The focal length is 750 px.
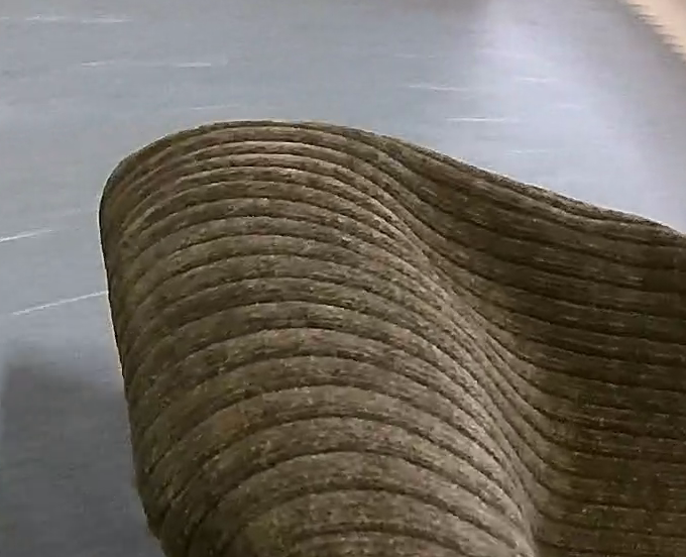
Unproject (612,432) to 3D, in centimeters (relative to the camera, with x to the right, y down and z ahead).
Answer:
(5.3, 2.9, 13.8)

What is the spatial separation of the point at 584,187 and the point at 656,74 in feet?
2.239

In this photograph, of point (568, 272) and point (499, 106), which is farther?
point (499, 106)

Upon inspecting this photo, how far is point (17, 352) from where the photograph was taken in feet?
0.789

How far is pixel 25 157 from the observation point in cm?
28.8

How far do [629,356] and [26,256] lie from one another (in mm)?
215

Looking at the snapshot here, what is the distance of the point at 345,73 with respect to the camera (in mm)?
492

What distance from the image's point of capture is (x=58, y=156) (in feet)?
0.980

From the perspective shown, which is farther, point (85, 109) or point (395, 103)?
point (395, 103)

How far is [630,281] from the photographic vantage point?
0.458ft

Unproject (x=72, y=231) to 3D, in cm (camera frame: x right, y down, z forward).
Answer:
(-10.7, -2.1, 28.3)

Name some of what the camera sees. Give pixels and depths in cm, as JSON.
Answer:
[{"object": "brown corduroy pants", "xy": [554, 375], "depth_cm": 13.9}]

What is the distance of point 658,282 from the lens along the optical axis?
5.45 inches

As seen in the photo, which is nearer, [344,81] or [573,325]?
[573,325]

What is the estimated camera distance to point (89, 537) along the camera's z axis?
21.9 cm

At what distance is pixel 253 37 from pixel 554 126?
365 mm

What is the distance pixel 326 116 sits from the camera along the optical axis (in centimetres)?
44.4

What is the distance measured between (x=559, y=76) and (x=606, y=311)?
74.0cm
